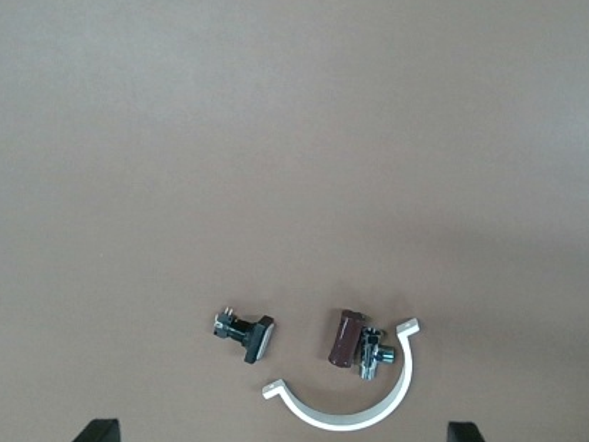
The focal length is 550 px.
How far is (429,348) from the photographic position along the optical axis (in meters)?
0.640

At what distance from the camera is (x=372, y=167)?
61.1cm

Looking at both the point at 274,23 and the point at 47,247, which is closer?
the point at 274,23

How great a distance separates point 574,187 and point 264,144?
0.347m

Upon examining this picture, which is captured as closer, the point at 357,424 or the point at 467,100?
the point at 467,100

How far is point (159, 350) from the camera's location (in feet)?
2.163

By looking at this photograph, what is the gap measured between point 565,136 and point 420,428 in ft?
1.245

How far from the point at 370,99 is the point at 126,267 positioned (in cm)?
33.6

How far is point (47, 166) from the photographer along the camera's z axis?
63.2 centimetres

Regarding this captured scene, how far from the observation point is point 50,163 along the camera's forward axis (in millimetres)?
632

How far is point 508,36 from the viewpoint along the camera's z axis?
581 mm

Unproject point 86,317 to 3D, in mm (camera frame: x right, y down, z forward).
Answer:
(-246, 114, 658)

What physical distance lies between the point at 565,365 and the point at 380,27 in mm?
444

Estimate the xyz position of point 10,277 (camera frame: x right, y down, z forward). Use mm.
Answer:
(-332, 66, 656)

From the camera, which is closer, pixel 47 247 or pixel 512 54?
pixel 512 54

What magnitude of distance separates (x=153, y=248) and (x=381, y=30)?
0.349 metres

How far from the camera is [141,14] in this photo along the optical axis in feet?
1.971

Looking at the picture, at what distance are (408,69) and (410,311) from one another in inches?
10.67

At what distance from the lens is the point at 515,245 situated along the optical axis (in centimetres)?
61.6

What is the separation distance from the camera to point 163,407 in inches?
26.41

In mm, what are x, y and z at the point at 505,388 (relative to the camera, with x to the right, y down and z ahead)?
(253, 201, 643)
